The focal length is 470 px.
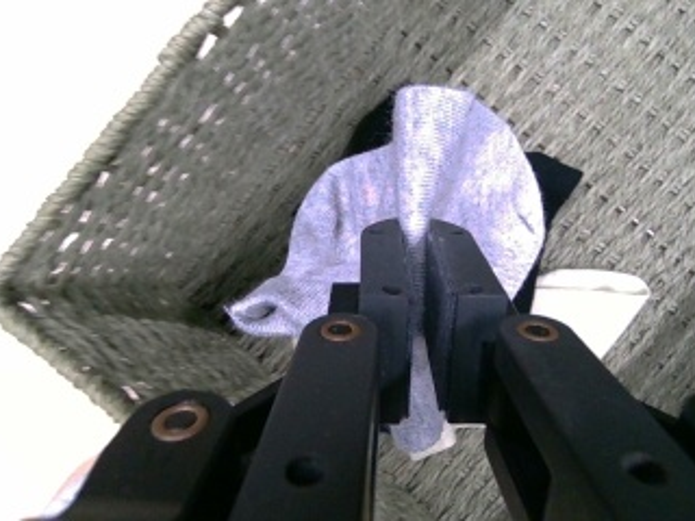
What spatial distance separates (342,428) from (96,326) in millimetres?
147

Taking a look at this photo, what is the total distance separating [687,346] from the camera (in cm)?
22.8

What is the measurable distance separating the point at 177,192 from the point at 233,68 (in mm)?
58

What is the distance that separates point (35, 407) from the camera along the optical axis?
0.923 ft

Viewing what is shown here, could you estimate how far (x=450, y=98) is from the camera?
120 mm

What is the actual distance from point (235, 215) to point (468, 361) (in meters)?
0.199

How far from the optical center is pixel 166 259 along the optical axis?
0.770 feet

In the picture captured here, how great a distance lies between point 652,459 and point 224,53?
0.530 ft

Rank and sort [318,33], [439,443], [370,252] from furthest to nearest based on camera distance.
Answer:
[439,443] > [318,33] > [370,252]

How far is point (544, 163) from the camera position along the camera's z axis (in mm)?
224

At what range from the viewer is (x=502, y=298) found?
3.21 inches

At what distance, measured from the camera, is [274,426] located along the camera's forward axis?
58 millimetres

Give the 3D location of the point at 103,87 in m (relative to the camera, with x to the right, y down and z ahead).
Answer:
(-0.138, -0.098, 0.277)

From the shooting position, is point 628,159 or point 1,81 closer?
point 628,159

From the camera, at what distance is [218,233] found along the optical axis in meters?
0.261

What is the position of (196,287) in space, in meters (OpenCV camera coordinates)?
(-0.081, 0.015, 0.262)

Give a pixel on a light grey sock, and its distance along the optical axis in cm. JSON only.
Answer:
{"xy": [431, 185], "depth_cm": 11.9}

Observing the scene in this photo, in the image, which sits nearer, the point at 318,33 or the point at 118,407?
the point at 118,407
